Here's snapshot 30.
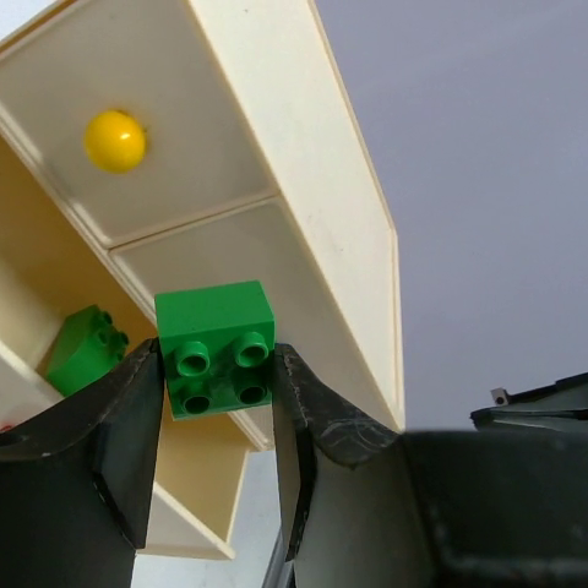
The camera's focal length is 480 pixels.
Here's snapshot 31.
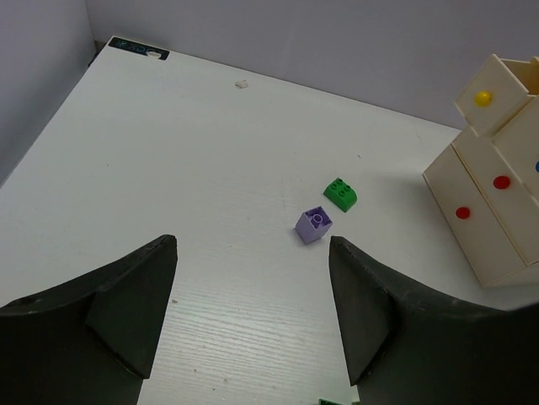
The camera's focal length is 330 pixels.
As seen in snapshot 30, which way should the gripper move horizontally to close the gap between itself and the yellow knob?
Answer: left
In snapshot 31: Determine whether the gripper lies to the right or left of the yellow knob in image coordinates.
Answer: left
